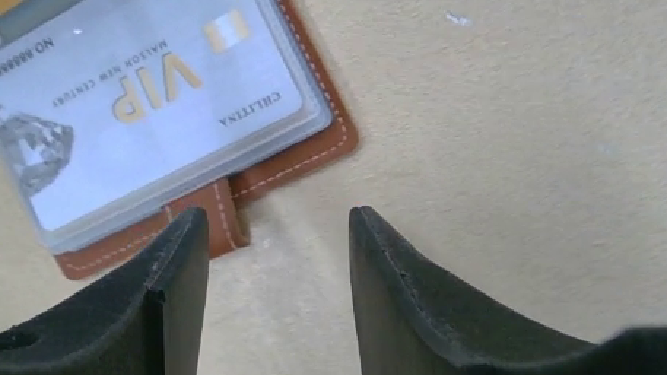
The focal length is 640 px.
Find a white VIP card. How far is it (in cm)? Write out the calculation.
Location: (145, 88)
Opposite edges: (86, 0), (192, 187)
Apparent size = sqrt((192 - 86)**2 + (187 - 0)**2) = 215 px
Actual size ~ 6.0 cm
Depth = focal length * actual size / apparent size = 640 * 6.0 / 215 = 17.9 cm
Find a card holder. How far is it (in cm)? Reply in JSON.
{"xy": [291, 165], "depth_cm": 18.5}
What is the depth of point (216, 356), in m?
0.205
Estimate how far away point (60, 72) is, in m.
0.182
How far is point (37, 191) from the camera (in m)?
0.189
